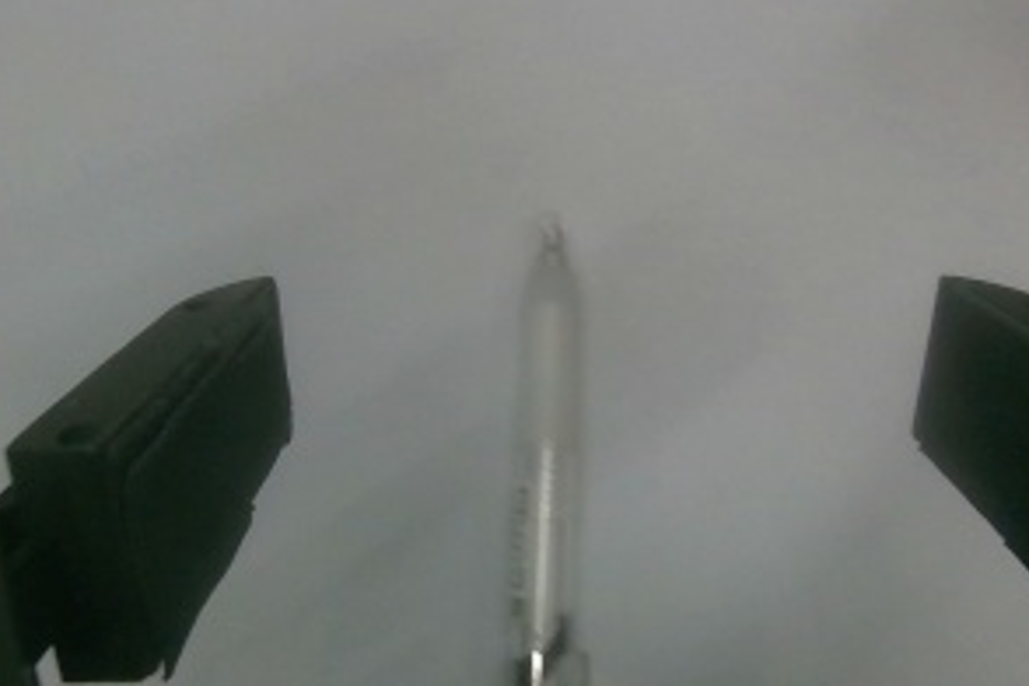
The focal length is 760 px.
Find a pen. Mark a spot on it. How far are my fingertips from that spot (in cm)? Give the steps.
Where the fingertips would meet: pixel (590, 316), depth ≈ 11.4 cm
Pen: pixel (547, 488), depth ≈ 15.3 cm
Forward = object depth - fingertip depth = 15.3 - 11.4 = 3.9 cm
Right of the fingertips ≈ -0.5 cm
Down from the fingertips ≈ 3.7 cm
Distance = √(forward² + right² + down²) = √(3.9² + (-0.5)² + 3.7²) = 5.4 cm
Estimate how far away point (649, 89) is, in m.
0.204
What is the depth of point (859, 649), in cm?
14.4
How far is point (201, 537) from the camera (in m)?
0.073
